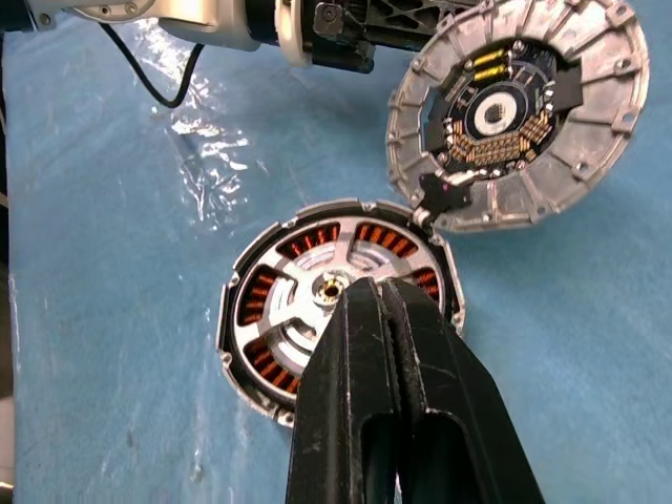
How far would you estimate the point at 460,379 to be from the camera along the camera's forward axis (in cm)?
6.4

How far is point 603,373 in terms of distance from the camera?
14.5cm

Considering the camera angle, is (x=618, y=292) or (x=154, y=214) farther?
(x=154, y=214)

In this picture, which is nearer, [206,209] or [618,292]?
[618,292]

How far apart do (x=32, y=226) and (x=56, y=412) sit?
0.143 meters

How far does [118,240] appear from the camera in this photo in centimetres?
24.1

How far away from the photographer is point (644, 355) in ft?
0.478

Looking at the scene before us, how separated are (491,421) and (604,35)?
0.436 feet

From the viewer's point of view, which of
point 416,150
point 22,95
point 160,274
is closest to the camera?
point 416,150

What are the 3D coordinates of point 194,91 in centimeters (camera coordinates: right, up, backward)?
(-10.4, 12.6, -31.9)

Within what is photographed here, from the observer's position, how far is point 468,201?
0.152m

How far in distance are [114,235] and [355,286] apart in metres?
0.205

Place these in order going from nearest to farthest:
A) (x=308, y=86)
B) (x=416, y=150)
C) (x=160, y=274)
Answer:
(x=416, y=150) < (x=160, y=274) < (x=308, y=86)

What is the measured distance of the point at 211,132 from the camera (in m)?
0.282

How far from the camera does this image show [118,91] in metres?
0.348

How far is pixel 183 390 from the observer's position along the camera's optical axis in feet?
0.583

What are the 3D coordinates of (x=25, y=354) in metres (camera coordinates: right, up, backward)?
(-0.155, -0.051, -0.211)

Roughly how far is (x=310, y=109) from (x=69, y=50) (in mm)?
321

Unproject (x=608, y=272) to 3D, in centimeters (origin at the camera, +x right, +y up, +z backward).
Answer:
(11.2, -0.7, -16.5)

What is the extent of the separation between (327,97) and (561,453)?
23.4cm

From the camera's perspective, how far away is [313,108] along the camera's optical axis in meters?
0.273

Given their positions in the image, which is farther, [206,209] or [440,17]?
[206,209]

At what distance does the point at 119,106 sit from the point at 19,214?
4.47 inches
